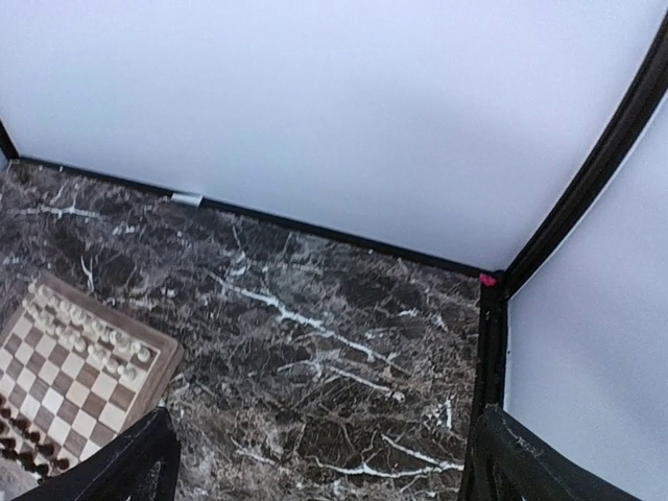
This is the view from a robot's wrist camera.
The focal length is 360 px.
what's the real distance the point at (101, 130) to the point at (538, 352)
[cm]
~81.7 cm
Give me the depth of the board. [cm]
Answer "N/A" if you can't see it.
~39.9 cm
